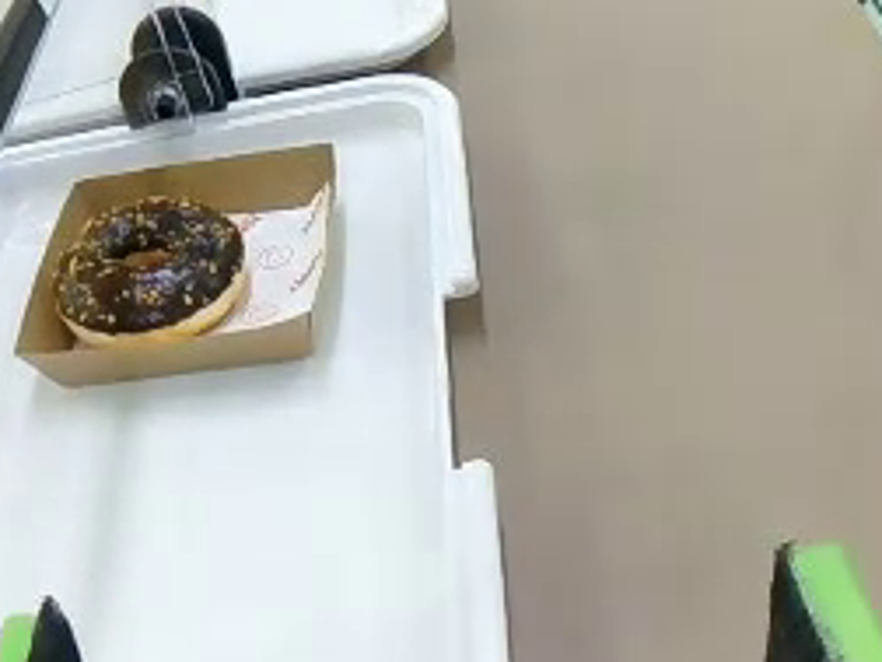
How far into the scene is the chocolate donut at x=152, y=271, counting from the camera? Roughly 58.8 cm.
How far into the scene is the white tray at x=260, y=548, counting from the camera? Roughly 48.3 cm.
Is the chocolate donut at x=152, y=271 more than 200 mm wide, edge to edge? No.
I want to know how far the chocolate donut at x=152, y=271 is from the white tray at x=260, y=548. Roughly 15.8 cm.
